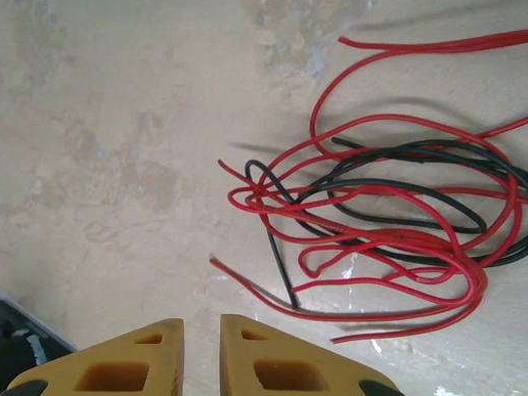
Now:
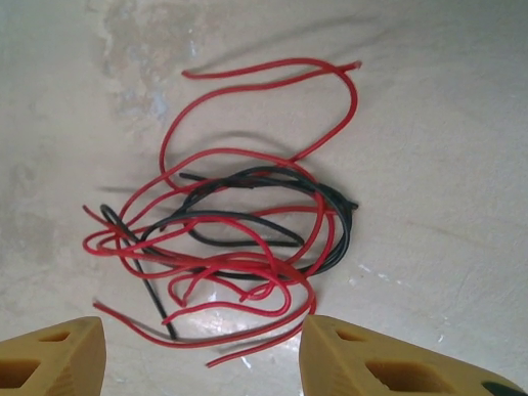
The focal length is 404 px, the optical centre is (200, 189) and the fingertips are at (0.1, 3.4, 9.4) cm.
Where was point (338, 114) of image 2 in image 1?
out of view
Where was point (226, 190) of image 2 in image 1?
[385, 162]
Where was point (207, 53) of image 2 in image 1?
[387, 7]
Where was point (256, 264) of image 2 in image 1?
[436, 245]
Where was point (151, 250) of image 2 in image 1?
[307, 214]
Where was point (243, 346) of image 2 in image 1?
[376, 328]
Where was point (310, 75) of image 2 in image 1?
[524, 39]
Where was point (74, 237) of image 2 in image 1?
[197, 191]
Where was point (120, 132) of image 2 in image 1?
[266, 87]
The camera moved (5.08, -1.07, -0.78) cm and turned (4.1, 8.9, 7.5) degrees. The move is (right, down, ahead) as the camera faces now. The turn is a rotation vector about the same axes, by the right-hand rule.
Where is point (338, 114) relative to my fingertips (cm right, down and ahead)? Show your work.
In image 1: out of view, so can't triangulate
Depth ≈ 21.8 cm
Right of the camera = (x − centre x) × depth ÷ focal length = (338 − 200) × 21.8 ÷ 404 = 7.4 cm
Down from the camera = (y − centre y) × depth ÷ focal length = (114 − 189) × 21.8 ÷ 404 = -4.0 cm
From the fingertips = (right, down, depth) − fingertips = (7.4, -4.0, 21.8) − (0.1, 3.4, 9.4) = (7.3, -7.4, 12.4) cm
Between the fingers? no
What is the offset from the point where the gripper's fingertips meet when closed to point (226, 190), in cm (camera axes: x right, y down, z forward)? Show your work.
In image 1: (385, 162)
Lens distortion: small
With the camera's turn undone = (385, 162) rotated by (-4.1, -8.9, -7.5) degrees = (310, 173)
Disparity in x = 310 − 226 = 84 px
Pixels from centre = 310 − 200 = 110 px
Depth = (focal length × move right − pixels from centre × move ahead) ÷ disparity = (404 × 5.08 − 110 × (-0.78)) ÷ 84 = (2052.32 − (-85.8)) ÷ 84 = 2138.12 ÷ 84 = 25.5 cm
Right of the camera = (x − centre x) × depth ÷ focal length = (226 − 200) × 25.5 ÷ 404 = 1.6 cm
Down from the camera = (y − centre y) × depth ÷ focal length = (190 − 189) × 25.5 ÷ 404 = 0.1 cm
From the fingertips = (right, down, depth) − fingertips = (1.6, 0.1, 25.5) − (0.1, 3.4, 9.4) = (1.5, -3.3, 16.1) cm
Between the fingers? no
